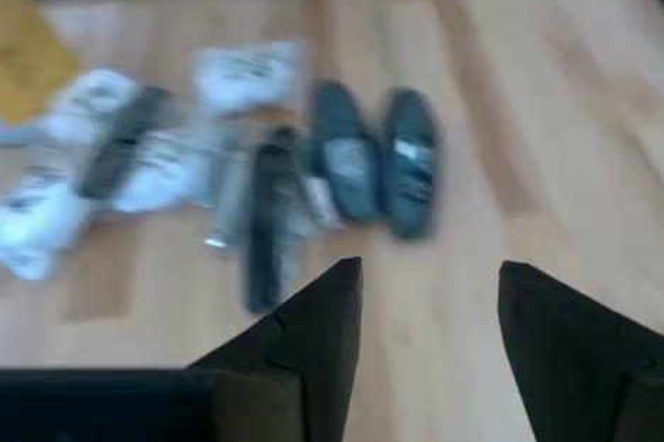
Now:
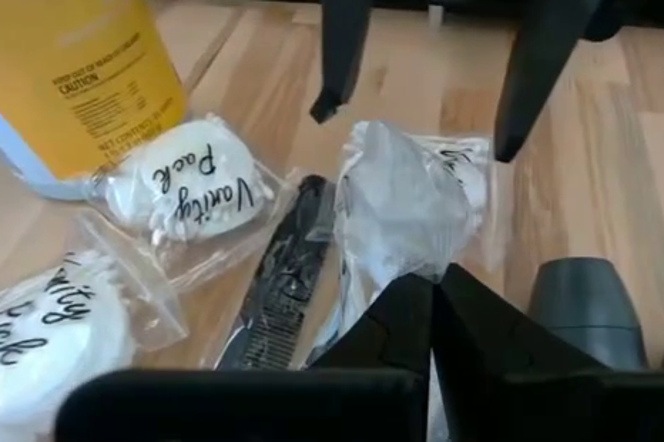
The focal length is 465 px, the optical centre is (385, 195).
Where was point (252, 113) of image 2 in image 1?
[132, 59]
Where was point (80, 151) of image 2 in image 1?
[17, 104]
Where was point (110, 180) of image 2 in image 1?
[44, 117]
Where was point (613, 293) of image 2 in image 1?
[349, 92]
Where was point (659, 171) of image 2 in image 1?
[398, 34]
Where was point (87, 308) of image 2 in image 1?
[61, 176]
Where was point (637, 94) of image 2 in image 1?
out of view
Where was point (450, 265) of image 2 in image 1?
on the gripper
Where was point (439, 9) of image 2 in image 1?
out of view
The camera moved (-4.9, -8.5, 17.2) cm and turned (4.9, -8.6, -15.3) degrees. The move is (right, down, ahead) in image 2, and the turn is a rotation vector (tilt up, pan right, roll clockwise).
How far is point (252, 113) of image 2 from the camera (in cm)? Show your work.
In image 1: (132, 59)
Lens distortion: small
Without the rotation = (132, 59) rotated by (-4.9, 8.6, 15.3) degrees = (255, 60)
Shift in y = 60 - 113 = -53 px
Pixels from centre = 60 - 195 = -135 px
Depth = (focal length × move down - pixels from centre × move ahead) / shift = (465 × (-8.5) - (-135) × 17.2) / (-53) = (-3952.5 - (-2322)) / (-53) = -1630.5 / (-53) = 30.8 cm
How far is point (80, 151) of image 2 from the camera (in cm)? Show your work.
In image 1: (17, 104)
Lens distortion: small
Without the rotation = (17, 104) rotated by (-4.9, 8.6, 15.3) degrees = (151, 76)
Shift in y = 76 - 151 = -75 px
Pixels from centre = 76 - 195 = -119 px
Depth = (focal length × move down - pixels from centre × move ahead) / shift = (465 × (-8.5) - (-119) × 17.2) / (-75) = (-3952.5 - (-2046.8)) / (-75) = -1905.7 / (-75) = 25.4 cm
